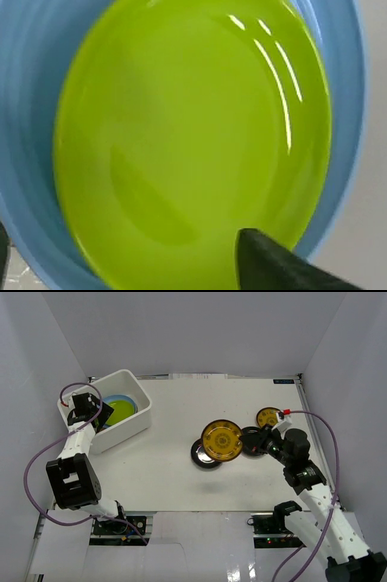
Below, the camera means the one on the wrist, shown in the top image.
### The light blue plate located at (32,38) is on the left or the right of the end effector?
To line up with the light blue plate located at (32,38), the gripper must shift left.

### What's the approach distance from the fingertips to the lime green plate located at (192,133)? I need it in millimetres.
Counting only the direction the gripper points, the lime green plate located at (192,133) is ahead of the jaw tips by 65 mm.

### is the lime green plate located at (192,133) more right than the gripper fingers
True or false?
true

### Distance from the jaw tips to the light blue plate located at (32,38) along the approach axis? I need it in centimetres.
Looking down the gripper's axis, the fingertips are behind the light blue plate located at (32,38) by 6.4 cm.

